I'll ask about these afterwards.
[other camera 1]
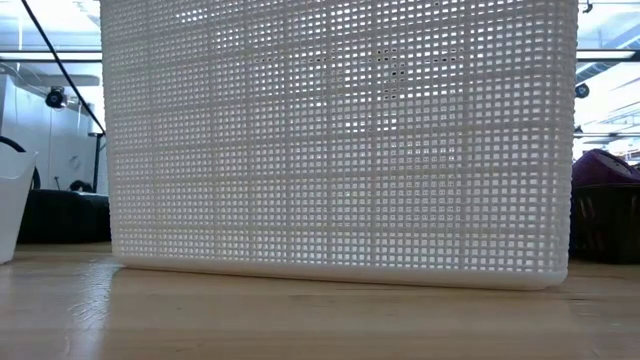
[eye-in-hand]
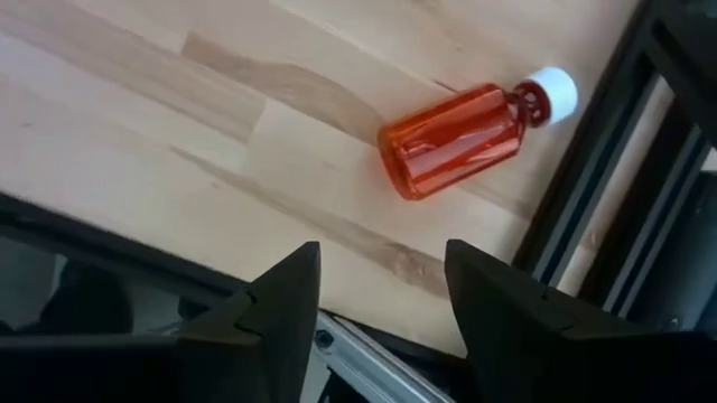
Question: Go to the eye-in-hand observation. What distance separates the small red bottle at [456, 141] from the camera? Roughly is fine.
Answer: Around 191 millimeters

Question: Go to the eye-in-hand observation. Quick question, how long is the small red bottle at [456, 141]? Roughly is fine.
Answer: Around 112 millimeters

